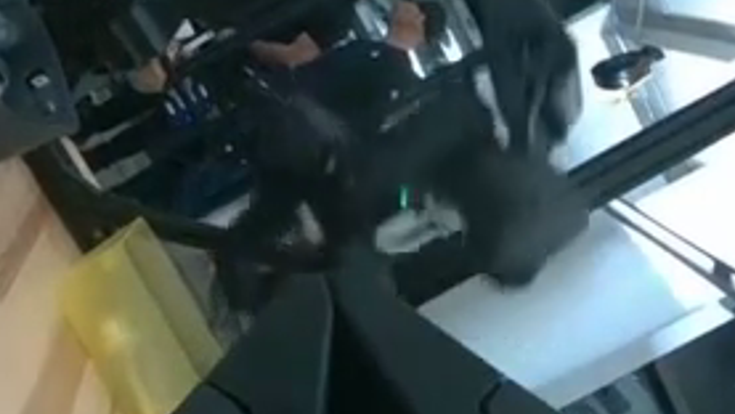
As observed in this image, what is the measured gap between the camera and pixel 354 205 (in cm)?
57.0

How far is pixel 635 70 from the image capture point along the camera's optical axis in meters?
5.09

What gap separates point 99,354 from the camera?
26.30 inches

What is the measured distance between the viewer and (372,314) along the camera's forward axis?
92 mm

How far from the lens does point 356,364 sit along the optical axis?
0.09 meters

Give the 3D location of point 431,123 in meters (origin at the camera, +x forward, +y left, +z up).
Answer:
(0.583, -0.041, 0.057)

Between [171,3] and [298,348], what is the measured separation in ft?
2.29

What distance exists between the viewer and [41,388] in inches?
21.84

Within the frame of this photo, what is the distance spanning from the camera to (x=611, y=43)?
528.3cm

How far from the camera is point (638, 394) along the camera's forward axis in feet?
16.26

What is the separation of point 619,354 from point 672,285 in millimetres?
478

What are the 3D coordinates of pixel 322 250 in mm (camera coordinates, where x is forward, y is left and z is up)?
(582, 32, -29)

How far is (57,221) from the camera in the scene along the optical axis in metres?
0.76

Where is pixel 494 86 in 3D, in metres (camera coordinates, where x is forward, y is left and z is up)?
(0.582, -0.082, 0.081)

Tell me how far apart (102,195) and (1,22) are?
0.23 meters
